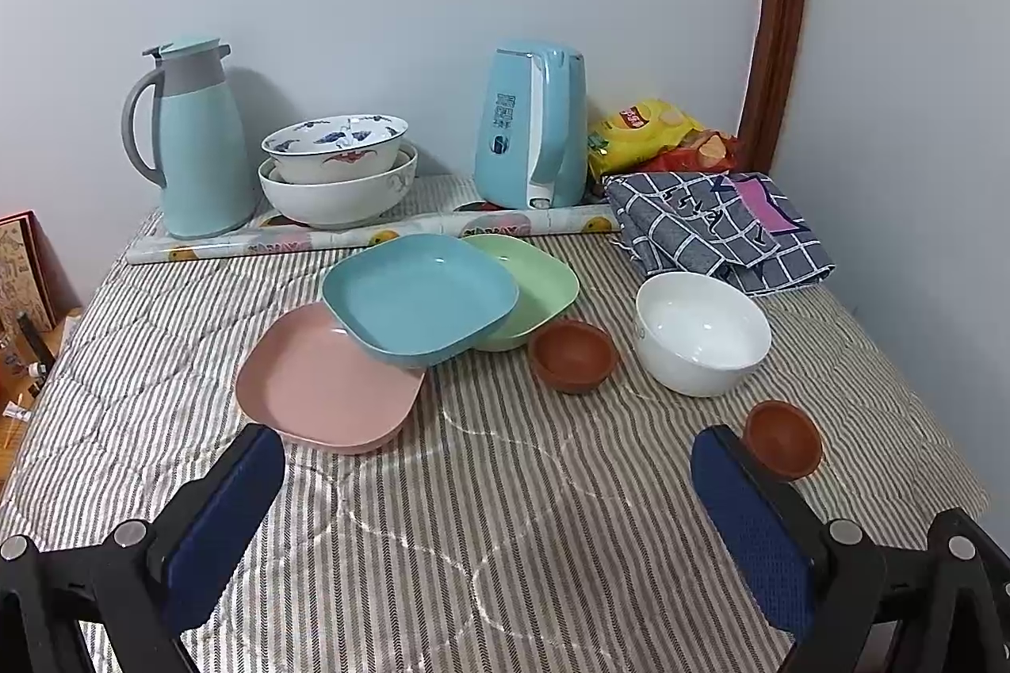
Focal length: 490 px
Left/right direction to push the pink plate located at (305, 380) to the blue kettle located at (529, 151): right.
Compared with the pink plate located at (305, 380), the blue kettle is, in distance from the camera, farther.
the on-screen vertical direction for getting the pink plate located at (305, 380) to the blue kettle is up
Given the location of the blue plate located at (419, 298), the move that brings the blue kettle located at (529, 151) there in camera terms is 10.6 cm to the left, 16.7 cm down and 13.7 cm back.
